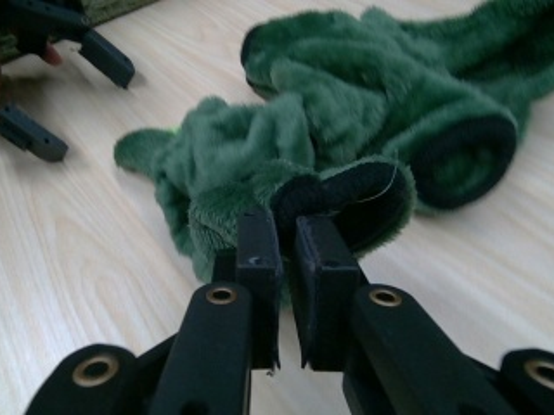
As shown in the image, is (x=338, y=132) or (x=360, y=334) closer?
(x=360, y=334)

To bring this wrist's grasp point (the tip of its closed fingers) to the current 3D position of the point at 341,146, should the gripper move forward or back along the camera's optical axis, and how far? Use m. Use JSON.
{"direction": "forward", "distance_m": 0.072}

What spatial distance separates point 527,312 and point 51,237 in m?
0.239

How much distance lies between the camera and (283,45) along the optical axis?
0.223 metres

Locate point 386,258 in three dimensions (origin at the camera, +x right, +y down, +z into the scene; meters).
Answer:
(0.054, 0.025, 0.191)

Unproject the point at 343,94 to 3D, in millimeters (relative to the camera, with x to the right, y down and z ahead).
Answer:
(32, -55, 186)

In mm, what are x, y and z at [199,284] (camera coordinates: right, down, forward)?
(-38, 38, 182)

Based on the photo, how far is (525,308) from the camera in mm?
176

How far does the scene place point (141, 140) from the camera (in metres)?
0.211

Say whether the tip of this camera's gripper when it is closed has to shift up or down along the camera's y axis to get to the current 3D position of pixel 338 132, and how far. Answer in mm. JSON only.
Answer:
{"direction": "up", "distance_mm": 42}

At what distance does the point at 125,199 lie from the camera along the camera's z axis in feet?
0.705

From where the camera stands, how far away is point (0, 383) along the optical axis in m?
0.156

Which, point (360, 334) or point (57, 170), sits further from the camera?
point (57, 170)

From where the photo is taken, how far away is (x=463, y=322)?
17.2 centimetres

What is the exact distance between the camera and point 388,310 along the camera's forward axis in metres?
0.067

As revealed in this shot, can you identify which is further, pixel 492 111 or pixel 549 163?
pixel 549 163

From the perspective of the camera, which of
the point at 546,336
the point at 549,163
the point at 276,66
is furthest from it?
the point at 549,163

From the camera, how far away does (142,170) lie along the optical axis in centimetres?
21.1

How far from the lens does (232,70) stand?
11.30 inches

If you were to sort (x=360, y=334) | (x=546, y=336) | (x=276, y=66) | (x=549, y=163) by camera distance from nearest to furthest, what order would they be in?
(x=360, y=334), (x=546, y=336), (x=276, y=66), (x=549, y=163)

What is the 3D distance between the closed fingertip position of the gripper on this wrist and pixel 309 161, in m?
0.068

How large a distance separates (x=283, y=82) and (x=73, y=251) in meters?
0.144

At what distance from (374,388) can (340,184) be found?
55 millimetres

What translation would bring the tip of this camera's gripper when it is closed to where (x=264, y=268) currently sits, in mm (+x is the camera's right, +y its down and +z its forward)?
(-1, 5, -39)

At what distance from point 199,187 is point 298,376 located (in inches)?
3.54

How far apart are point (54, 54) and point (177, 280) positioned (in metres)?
0.217

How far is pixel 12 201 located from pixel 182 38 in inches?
7.53
